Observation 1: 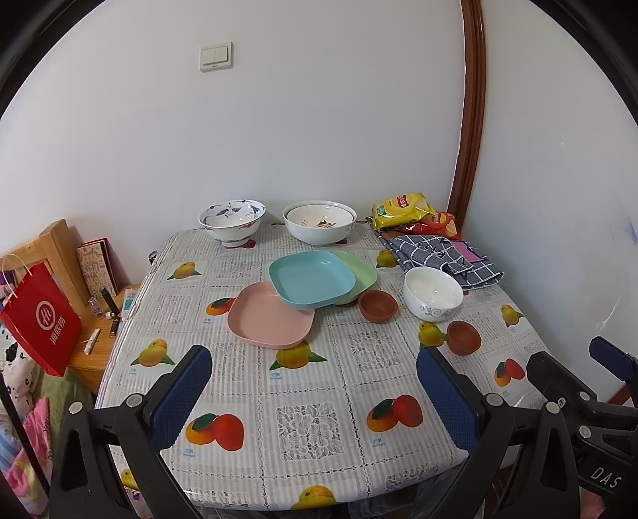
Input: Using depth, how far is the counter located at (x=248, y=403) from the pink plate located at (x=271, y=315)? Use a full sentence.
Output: The vector from the counter located at (x=248, y=403) to the pink plate located at (x=271, y=315) has a length of 16.9 cm.
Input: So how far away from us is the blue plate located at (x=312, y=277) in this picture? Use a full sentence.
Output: Seen from the camera, the blue plate located at (x=312, y=277) lies at a depth of 46.8 cm.
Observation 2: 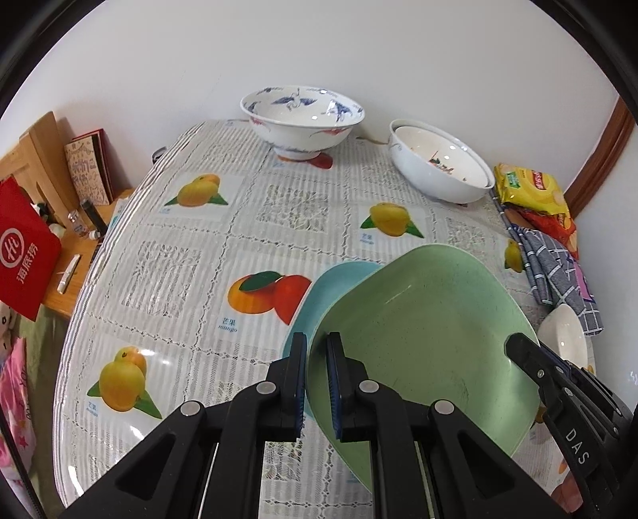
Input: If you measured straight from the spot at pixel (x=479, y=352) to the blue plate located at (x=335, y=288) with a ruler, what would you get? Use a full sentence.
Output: The spot at pixel (x=479, y=352) and the blue plate located at (x=335, y=288) are 13.2 cm apart.
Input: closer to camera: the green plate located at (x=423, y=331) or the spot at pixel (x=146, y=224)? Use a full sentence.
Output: Between the spot at pixel (x=146, y=224) and the green plate located at (x=423, y=331), the nearer to the camera turns out to be the green plate located at (x=423, y=331).
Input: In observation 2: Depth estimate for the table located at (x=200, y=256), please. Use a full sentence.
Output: The distance between the lens and the table located at (x=200, y=256) is 23.5 cm.
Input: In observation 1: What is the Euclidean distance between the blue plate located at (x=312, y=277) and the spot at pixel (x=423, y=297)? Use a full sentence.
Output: The Euclidean distance from the blue plate located at (x=312, y=277) to the spot at pixel (x=423, y=297) measures 23.0 cm.
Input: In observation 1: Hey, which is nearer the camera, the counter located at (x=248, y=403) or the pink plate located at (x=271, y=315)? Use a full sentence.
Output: Looking at the counter located at (x=248, y=403) and the pink plate located at (x=271, y=315), what sits nearer the lens is the counter.
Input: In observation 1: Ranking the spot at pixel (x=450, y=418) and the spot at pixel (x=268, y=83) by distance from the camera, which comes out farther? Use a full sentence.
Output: Looking at the spot at pixel (x=450, y=418) and the spot at pixel (x=268, y=83), the one further back is the spot at pixel (x=268, y=83).
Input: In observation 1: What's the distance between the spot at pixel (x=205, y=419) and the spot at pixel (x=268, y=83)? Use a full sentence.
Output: Taking depth into account, the spot at pixel (x=205, y=419) and the spot at pixel (x=268, y=83) are 75.4 cm apart.
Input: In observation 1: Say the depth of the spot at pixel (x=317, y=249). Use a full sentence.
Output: The camera sees the spot at pixel (x=317, y=249) at a depth of 62.7 cm.
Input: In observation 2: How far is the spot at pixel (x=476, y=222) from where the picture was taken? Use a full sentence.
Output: The distance from the camera to the spot at pixel (x=476, y=222) is 33.4 cm.
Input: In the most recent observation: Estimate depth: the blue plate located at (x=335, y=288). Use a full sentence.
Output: The blue plate located at (x=335, y=288) sits 21.7 cm from the camera.
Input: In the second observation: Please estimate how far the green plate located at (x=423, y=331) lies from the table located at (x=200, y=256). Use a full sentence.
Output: The green plate located at (x=423, y=331) and the table located at (x=200, y=256) sit about 21.7 cm from each other.
